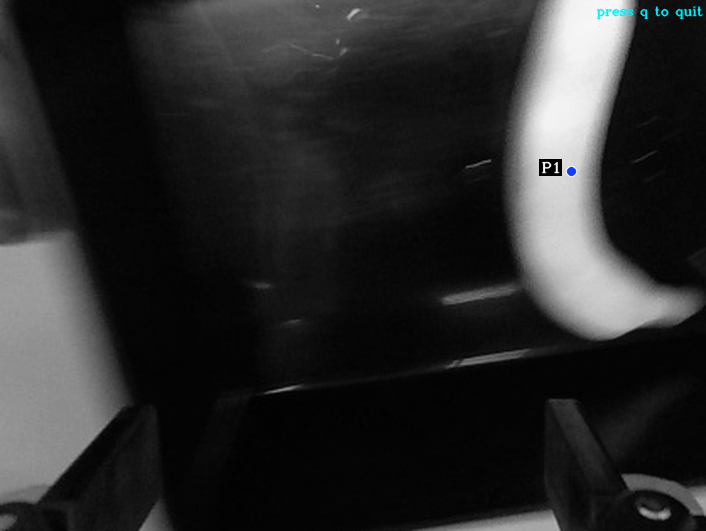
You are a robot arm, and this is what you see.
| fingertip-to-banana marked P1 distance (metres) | 0.164 |
